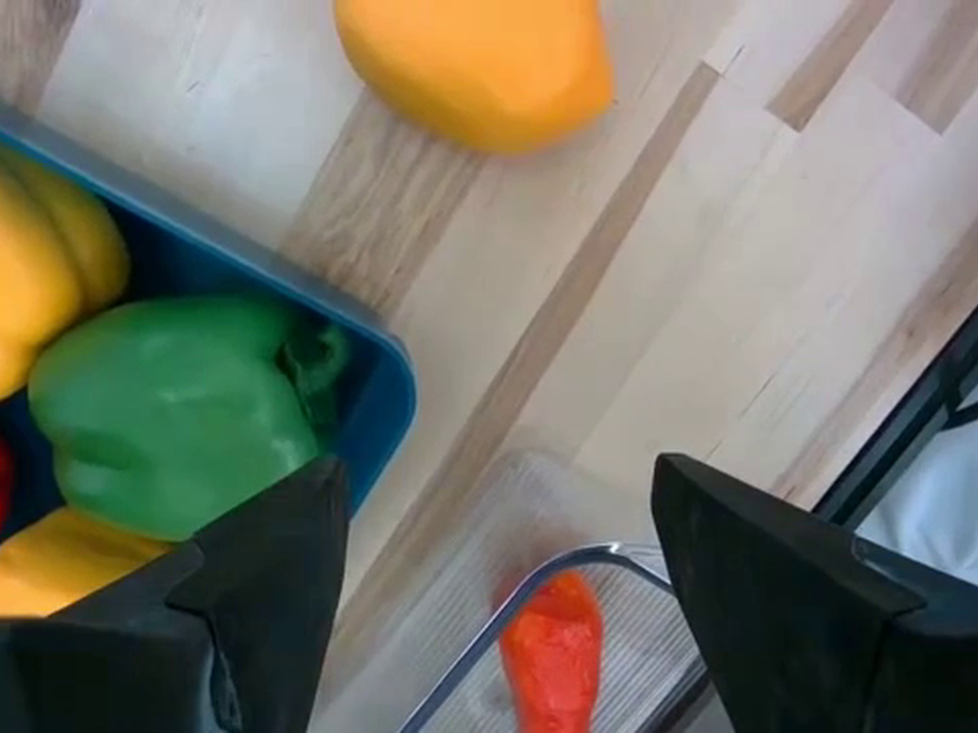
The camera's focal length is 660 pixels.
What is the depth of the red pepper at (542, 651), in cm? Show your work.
True size ~ 3.7 cm
Edges: (502, 651), (600, 651)
Apparent size = 600 - 502 = 98 px
Depth = focal length * true size / apparent size = 660 * 3.7 / 98 = 24.9 cm
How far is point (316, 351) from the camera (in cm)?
19.5
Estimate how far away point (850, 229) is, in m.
0.239
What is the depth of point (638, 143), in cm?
22.6
